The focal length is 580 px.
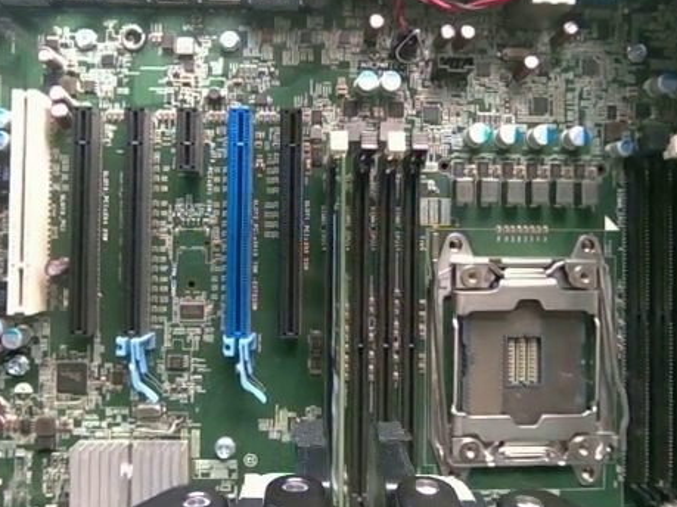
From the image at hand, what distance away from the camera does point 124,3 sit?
8.88 inches

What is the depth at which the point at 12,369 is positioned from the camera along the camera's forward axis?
0.23 meters

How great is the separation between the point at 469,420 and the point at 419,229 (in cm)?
7.9

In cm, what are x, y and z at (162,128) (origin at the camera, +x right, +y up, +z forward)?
(-7.1, 5.1, 23.1)

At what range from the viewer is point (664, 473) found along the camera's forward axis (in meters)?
0.24

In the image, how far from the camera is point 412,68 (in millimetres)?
238

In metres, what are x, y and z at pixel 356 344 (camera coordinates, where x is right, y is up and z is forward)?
(0.007, -0.036, 0.237)

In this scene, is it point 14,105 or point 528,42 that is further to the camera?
point 528,42

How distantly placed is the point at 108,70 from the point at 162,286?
3.58 inches

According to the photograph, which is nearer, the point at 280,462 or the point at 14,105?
the point at 14,105

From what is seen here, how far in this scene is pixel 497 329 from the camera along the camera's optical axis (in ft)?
0.79

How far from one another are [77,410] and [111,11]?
0.533ft

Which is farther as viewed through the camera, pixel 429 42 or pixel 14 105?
pixel 429 42

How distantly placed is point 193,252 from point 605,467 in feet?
0.63

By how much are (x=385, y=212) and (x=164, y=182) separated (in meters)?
0.09

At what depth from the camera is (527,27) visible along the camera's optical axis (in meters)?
0.24

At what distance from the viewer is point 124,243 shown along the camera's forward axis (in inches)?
8.96

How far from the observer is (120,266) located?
0.23m

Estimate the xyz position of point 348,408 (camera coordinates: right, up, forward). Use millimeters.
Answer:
(4, -62, 237)

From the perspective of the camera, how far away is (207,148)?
0.23 metres

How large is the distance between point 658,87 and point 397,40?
0.367 ft
